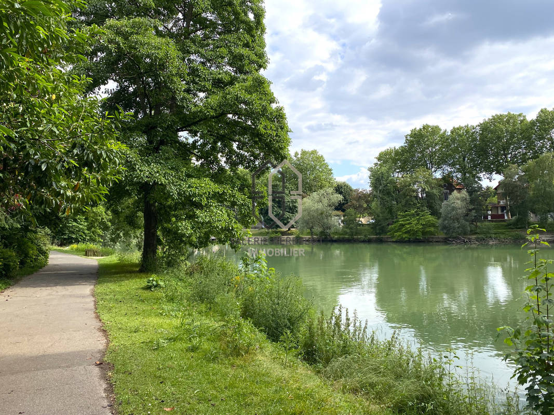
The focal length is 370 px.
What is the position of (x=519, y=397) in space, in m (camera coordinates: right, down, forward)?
(4.03, 3.15, 6.17)

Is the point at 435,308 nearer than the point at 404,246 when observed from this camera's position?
Yes

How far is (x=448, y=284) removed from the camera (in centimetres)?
1680

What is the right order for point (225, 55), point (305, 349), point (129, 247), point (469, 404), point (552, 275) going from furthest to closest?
point (129, 247)
point (225, 55)
point (305, 349)
point (469, 404)
point (552, 275)

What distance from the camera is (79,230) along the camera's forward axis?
29.9 m

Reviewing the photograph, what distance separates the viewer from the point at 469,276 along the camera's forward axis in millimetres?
19156

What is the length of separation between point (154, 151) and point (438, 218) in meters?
44.1

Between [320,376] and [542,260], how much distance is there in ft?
10.8

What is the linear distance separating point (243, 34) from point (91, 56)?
5584 millimetres

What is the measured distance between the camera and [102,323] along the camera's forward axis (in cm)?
688

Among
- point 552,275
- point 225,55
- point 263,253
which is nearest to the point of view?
point 552,275

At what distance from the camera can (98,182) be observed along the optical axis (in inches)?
186

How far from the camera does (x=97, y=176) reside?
15.3 ft

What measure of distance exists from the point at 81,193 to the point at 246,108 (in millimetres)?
8877

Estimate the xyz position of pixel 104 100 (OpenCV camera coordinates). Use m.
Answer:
(-3.01, -1.87, 6.50)

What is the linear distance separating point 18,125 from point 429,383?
5987 mm

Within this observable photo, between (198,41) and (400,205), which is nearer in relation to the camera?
(198,41)

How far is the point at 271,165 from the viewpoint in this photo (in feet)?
50.8

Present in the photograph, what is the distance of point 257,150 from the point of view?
14852 mm

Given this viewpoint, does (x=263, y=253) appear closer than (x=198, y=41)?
Yes

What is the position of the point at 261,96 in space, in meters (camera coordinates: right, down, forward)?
(-0.55, -3.90, 13.08)

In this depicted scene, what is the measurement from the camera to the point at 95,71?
12.0m

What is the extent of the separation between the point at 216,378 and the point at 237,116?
10427 mm
